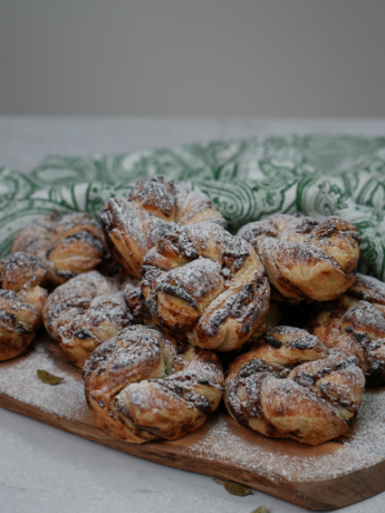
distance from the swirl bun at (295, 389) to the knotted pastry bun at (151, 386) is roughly 0.092 m
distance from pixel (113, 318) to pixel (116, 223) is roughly 0.072 m
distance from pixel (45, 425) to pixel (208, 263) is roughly 0.164 m
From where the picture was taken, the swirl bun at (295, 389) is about 0.530 m away.
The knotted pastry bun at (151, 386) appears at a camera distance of 0.531 m.
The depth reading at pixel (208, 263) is 0.570 m.
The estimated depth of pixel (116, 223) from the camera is 0.623 m.
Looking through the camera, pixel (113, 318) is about 0.603 m away.
